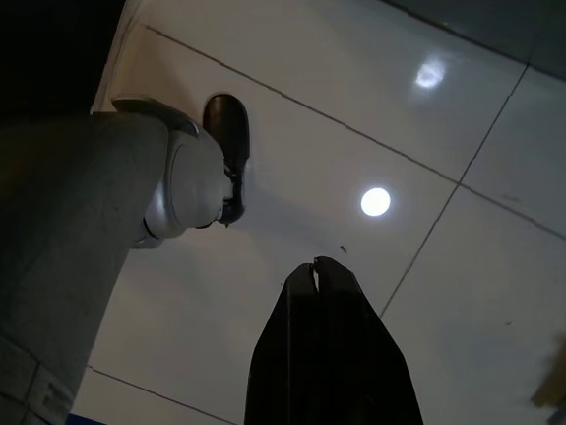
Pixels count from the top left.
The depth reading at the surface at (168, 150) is 0.25 metres.
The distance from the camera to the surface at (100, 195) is 0.16 metres.
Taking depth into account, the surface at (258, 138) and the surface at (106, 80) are 0.24 metres apart.
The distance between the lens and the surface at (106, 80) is 0.58 metres.
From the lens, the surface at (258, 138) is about 0.61 metres away.
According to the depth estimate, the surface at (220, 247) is 0.65 metres from the camera.
